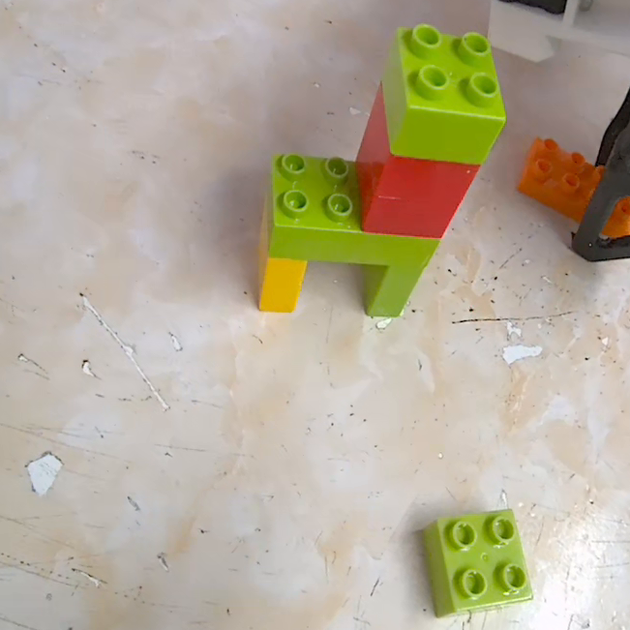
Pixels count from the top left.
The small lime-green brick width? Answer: around 3.6 cm
